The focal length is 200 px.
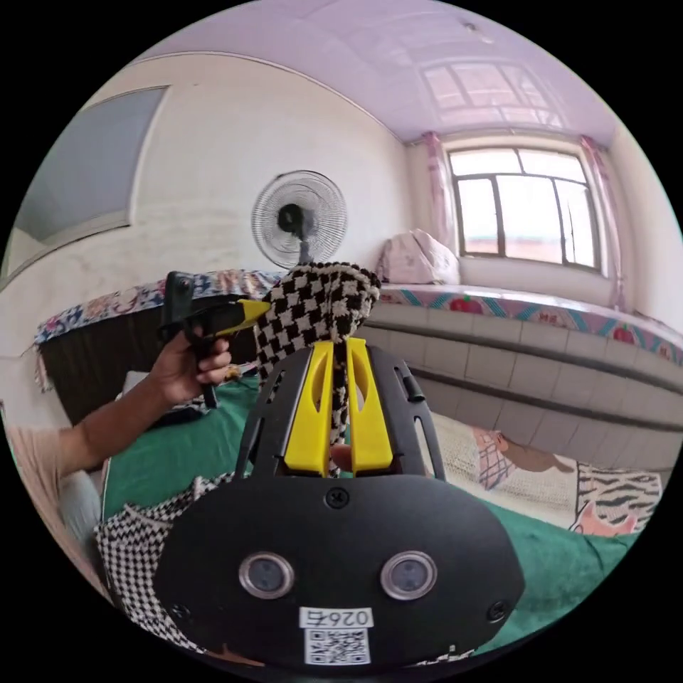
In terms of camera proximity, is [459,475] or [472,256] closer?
[459,475]

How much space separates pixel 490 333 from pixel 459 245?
2.553 metres

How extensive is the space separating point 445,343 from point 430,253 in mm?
1436

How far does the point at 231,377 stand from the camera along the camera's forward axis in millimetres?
1005

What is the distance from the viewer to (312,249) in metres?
1.022

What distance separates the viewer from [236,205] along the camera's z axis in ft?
3.608

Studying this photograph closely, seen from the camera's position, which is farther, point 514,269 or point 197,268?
point 514,269

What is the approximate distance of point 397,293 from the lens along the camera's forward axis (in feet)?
3.947

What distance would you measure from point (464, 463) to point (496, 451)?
0.437ft

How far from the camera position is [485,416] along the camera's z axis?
100.3 centimetres

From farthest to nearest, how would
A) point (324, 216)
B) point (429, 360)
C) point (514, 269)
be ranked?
point (514, 269), point (429, 360), point (324, 216)

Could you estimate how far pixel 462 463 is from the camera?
0.485 metres

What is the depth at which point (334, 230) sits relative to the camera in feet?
3.023

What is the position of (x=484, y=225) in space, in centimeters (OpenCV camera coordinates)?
(216.5, -185.7, 233.0)

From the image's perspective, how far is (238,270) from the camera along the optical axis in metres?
1.133

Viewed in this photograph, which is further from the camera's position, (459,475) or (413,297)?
(413,297)

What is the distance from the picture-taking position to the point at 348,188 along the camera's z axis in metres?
1.816

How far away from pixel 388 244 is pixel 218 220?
193.2 cm

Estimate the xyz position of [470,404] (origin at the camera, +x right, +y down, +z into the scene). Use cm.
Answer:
(76.8, 35.7, 105.8)

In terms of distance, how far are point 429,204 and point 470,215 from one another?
0.694 meters

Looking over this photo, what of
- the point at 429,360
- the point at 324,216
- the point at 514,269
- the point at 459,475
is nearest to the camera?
the point at 459,475

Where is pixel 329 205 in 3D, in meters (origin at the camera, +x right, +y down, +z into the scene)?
(-0.080, -0.686, 0.847)

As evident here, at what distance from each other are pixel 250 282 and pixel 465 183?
3557mm
